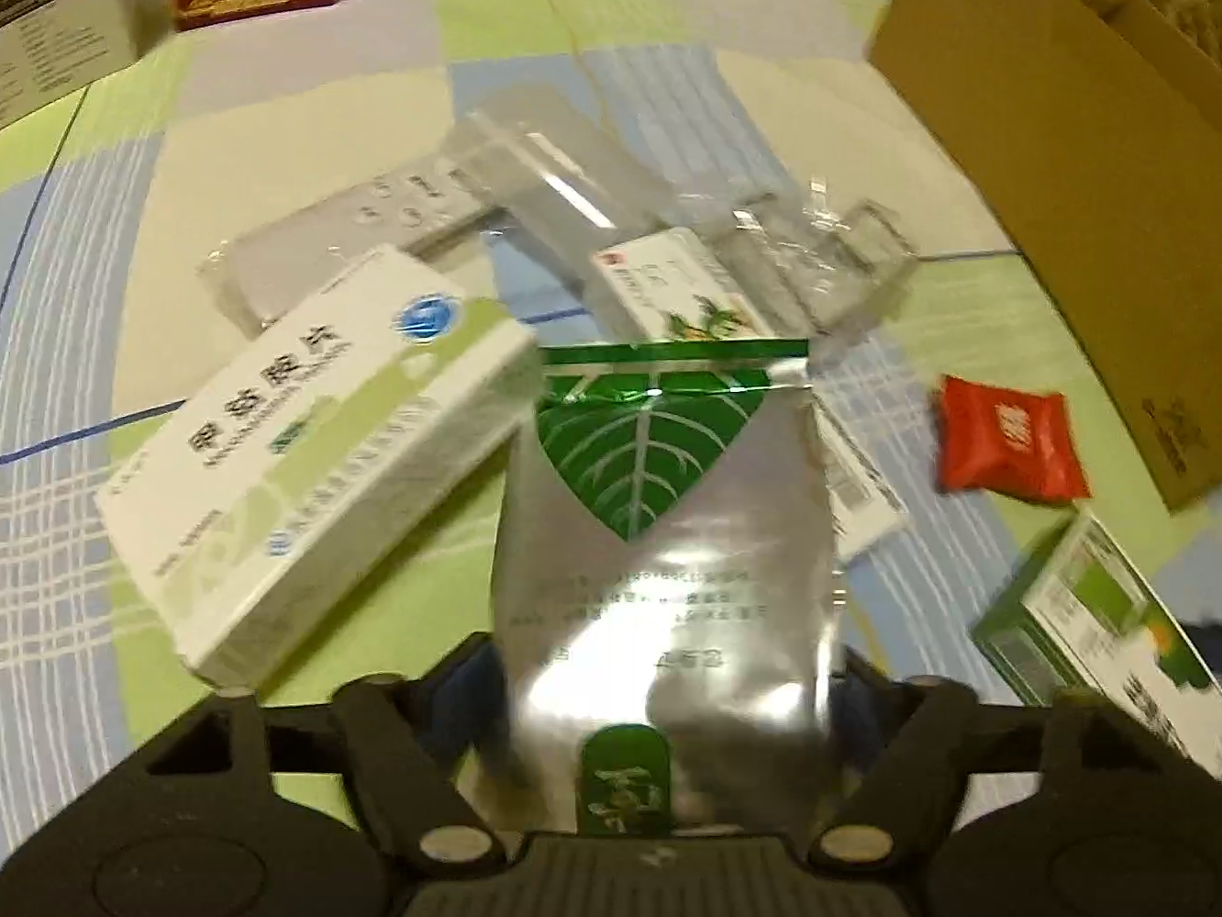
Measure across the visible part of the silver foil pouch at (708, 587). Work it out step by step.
Real size ≈ 7.3 cm
Edges: (494, 579), (840, 592)
Size in pixels = √((840 − 494)² + (592 − 579)²) = 346 px
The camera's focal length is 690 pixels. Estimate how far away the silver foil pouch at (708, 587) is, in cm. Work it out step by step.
Depth = focal length × real size / size in pixels = 690 × 7.3 / 346 = 14.6 cm
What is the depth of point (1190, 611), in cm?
23.1
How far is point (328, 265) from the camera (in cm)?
19.6
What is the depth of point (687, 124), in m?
0.291
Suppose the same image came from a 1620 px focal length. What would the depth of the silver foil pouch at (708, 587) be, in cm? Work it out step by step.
Depth = focal length × real size / size in pixels = 1620 × 7.3 / 346 = 34.2 cm
